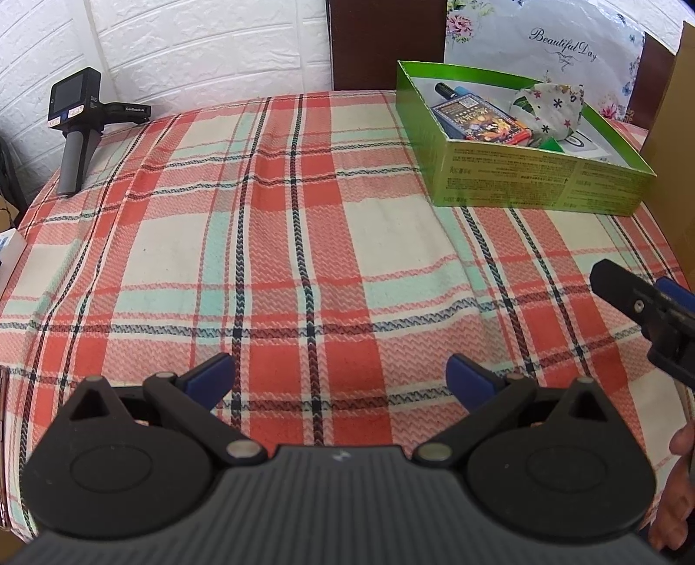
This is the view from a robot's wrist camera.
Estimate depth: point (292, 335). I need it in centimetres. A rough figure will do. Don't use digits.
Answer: twenty-one centimetres
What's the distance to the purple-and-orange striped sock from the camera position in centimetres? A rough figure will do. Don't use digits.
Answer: can't see any purple-and-orange striped sock
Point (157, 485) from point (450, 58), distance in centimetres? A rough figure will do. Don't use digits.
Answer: fifty-six centimetres
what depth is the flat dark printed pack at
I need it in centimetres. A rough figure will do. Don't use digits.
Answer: twenty-six centimetres
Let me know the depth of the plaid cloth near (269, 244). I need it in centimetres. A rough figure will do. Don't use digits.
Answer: twenty-five centimetres
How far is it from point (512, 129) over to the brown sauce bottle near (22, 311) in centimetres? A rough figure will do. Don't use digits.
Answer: not visible
